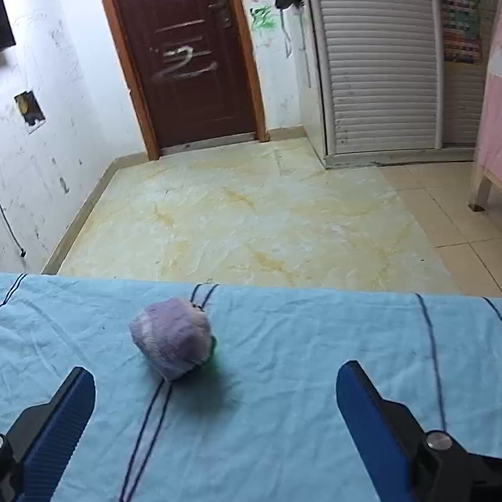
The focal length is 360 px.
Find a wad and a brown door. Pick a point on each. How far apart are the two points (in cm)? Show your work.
Wad: at (172, 337), depth ≈ 19.6 cm
Brown door: at (184, 25), depth ≈ 193.6 cm
Gap in the image plane ≈ 170.8 cm
Depth gap = 193.6 - 19.6 = 174.0 cm
Straight-line distance = sqrt(gap in the image plane^2 + depth gap^2) = sqrt(170.8^2 + 174.0^2) = 243.8 cm
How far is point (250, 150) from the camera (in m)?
2.332
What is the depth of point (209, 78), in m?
2.181
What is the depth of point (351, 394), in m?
0.101
